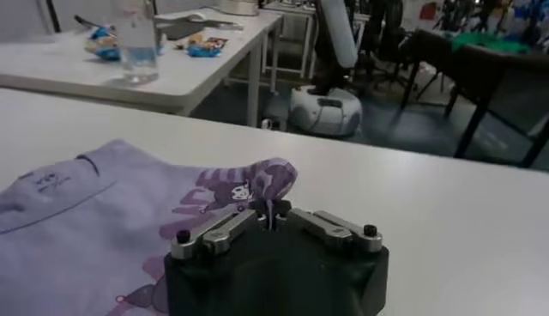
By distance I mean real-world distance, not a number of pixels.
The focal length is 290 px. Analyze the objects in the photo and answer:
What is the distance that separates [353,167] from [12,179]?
38.8cm

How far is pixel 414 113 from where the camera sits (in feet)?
9.319

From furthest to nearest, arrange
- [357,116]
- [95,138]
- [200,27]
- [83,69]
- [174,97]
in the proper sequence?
1. [357,116]
2. [200,27]
3. [83,69]
4. [174,97]
5. [95,138]

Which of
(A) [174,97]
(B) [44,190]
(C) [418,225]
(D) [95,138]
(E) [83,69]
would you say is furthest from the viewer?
(E) [83,69]

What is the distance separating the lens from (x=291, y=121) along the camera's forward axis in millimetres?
2243

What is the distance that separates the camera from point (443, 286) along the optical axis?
23.4cm

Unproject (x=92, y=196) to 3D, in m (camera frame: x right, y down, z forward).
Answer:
(-0.171, 0.032, 0.260)

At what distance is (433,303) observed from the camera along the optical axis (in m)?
0.220

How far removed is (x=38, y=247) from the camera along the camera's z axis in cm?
23.1

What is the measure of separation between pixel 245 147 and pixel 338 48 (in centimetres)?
179.4

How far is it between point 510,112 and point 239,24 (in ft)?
6.473

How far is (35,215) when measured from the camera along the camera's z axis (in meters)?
0.237

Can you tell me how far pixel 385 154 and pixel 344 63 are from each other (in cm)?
175.0

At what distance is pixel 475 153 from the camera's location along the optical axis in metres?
2.215

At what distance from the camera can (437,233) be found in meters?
0.285

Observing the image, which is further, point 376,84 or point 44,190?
point 376,84

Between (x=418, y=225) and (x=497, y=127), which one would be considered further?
(x=497, y=127)

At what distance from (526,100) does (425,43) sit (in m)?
0.883

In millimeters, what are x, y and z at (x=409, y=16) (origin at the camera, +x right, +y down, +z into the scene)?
(2000, -2184, 4273)

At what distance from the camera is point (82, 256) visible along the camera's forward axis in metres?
0.247

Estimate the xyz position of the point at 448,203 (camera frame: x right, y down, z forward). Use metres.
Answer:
(0.198, 0.050, 0.328)

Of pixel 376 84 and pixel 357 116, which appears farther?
pixel 376 84

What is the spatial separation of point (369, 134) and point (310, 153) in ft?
6.783
